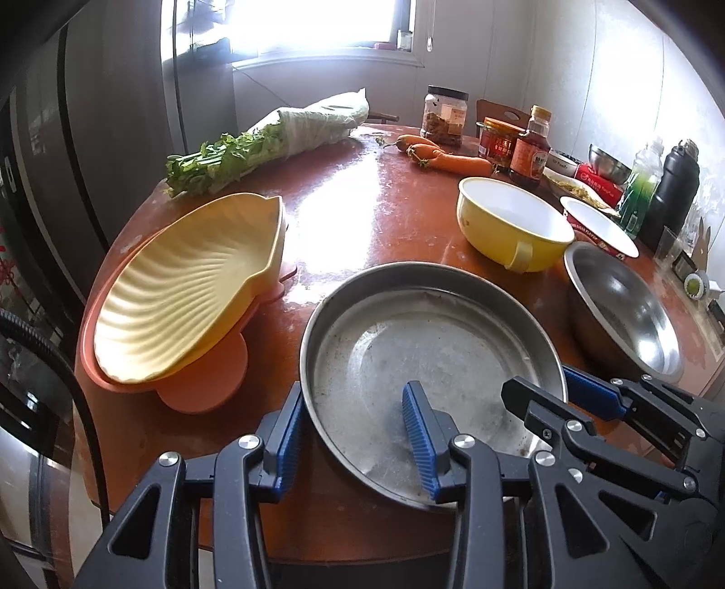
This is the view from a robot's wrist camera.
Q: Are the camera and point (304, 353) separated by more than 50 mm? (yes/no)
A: yes
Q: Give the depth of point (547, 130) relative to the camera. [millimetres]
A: Depth: 307 mm.
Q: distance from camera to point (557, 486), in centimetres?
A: 5.2 cm, roughly.
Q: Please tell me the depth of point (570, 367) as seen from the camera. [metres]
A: It's 0.120 m away.
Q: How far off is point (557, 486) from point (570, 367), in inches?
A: 3.7 in or so.
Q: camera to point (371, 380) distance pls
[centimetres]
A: Close to 13.6 cm.
